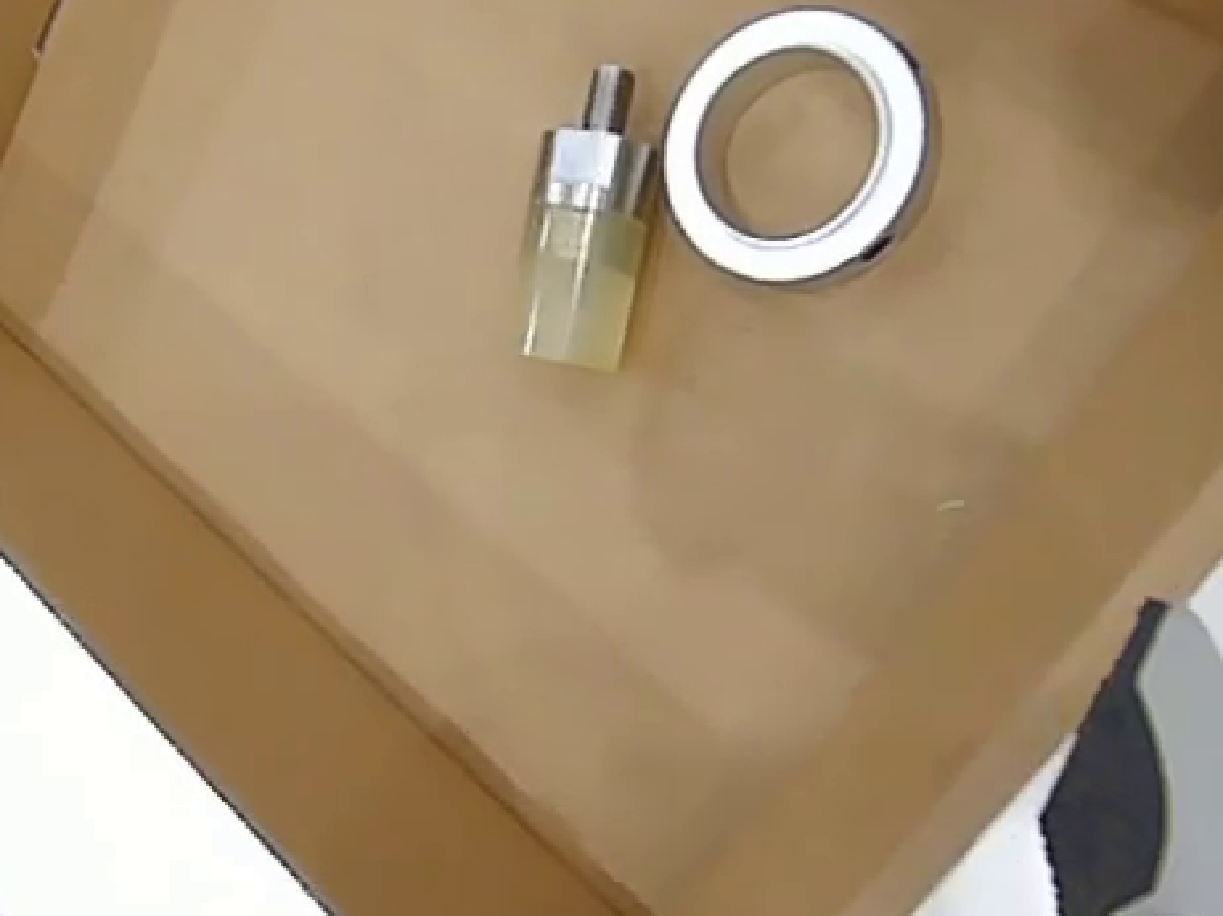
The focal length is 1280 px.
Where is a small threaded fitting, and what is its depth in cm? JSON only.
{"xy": [583, 234], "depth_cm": 25.5}
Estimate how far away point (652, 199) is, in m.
0.263
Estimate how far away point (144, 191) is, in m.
0.338
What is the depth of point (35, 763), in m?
0.392
